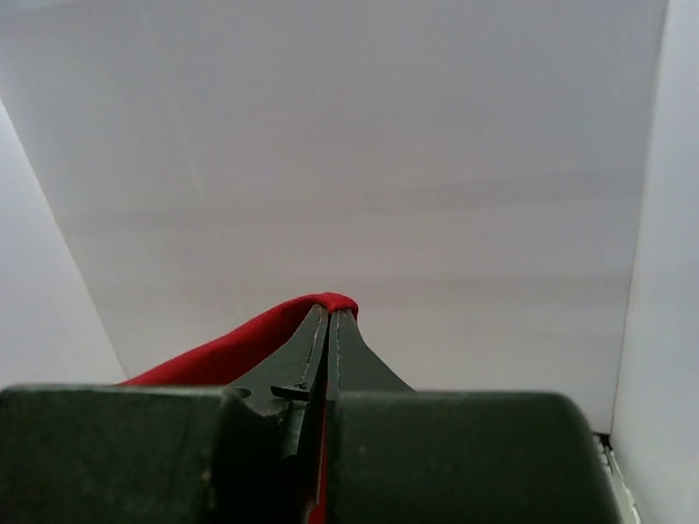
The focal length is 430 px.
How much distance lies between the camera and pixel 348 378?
8.4 centimetres

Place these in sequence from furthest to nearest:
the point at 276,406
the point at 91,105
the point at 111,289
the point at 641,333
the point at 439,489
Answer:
the point at 111,289 → the point at 91,105 → the point at 641,333 → the point at 276,406 → the point at 439,489

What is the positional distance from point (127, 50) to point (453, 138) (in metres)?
0.630

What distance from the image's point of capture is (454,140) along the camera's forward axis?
720 millimetres

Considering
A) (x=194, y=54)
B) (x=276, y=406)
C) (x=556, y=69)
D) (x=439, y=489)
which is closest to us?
(x=439, y=489)

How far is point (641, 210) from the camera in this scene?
2.251 ft

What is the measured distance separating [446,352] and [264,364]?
2.880 feet

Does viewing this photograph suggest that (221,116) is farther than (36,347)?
No

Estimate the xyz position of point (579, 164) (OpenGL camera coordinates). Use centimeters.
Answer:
(36.9, 16.8, -68.3)

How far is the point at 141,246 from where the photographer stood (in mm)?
994

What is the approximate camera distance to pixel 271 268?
0.945 meters

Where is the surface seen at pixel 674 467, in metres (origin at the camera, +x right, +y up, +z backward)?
(0.472, -0.290, -0.616)

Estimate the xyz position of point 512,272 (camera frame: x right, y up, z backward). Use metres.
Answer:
(0.305, -0.007, -0.799)

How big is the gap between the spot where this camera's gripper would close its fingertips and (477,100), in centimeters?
64.0

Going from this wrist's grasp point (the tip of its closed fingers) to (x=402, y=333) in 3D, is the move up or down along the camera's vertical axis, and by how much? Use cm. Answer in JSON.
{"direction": "down", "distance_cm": 12.5}

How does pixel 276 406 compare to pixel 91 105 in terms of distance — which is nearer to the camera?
pixel 276 406

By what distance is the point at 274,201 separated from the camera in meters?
0.867

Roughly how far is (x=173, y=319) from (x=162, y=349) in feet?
0.354

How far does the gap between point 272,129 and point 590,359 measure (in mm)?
755

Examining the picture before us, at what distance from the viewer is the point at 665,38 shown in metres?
0.581

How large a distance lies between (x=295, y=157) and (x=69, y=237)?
62.0 cm

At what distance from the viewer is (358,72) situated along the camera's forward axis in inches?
27.93

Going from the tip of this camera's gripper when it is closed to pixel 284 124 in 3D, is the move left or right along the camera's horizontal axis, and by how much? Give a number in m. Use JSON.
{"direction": "left", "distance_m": 0.114}

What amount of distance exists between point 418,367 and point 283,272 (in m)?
0.371

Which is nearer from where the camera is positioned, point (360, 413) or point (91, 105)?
point (360, 413)

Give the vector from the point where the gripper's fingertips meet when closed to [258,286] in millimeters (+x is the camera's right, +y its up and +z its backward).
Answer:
(-203, -24, -829)

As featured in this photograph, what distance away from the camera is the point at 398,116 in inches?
28.62
